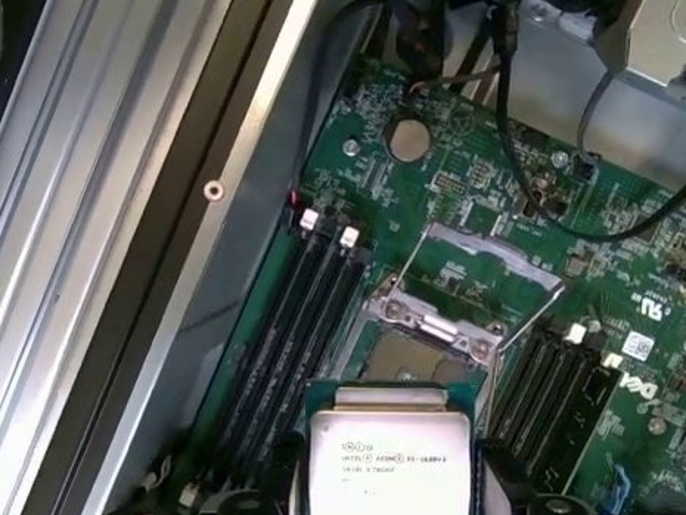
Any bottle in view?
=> no
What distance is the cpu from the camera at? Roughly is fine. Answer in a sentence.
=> The camera is 137 mm from the cpu.
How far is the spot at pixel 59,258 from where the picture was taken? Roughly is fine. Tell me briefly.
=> Roughly 319 mm from the viewpoint.
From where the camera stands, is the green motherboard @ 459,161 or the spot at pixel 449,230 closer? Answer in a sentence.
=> The spot at pixel 449,230 is the nearer one.
